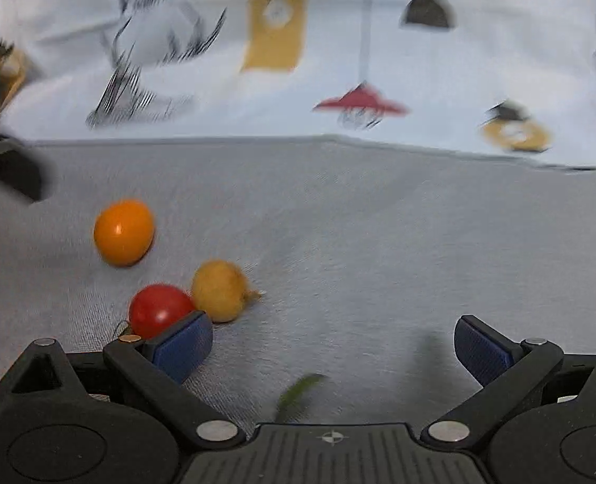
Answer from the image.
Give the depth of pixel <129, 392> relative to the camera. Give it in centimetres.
7.6 cm
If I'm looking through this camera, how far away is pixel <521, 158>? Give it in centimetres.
26.3 cm
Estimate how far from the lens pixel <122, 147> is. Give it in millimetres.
306 mm
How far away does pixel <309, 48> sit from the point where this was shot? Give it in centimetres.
38.2 cm
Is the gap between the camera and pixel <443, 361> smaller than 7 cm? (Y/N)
N
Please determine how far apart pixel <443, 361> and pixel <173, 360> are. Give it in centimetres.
11.4 cm
